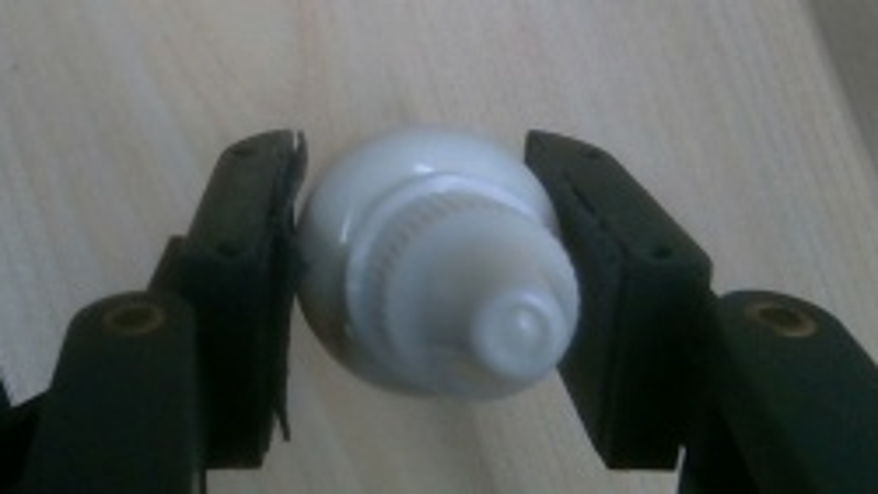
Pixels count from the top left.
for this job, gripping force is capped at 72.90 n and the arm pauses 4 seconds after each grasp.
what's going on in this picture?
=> a white bottle with a ribbed cap sits between two dark gripper jaws, above a pale wood-grain surface.
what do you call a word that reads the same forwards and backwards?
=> it's called a palindrome, like 'level'.
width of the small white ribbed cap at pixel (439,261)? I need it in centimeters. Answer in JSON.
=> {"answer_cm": 2.3}
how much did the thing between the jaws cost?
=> can't tell from the photo
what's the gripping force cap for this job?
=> 72.90 n
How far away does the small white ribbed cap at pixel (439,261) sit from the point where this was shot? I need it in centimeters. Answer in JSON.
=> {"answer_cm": 7.3}
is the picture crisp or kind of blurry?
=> it's kind of blurry, with soft detail and dull lighting.
